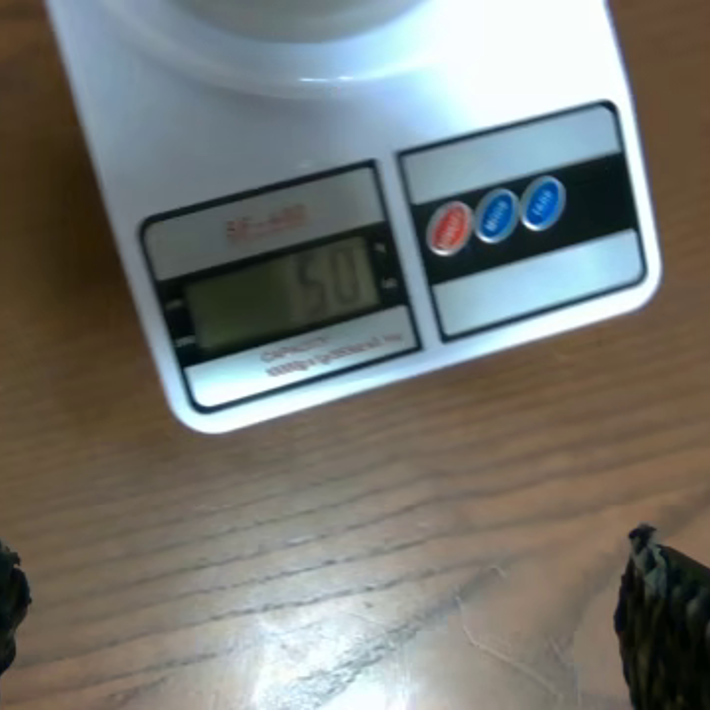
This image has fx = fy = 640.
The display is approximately 19 millimetres in width.
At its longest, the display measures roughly 51 millimetres.
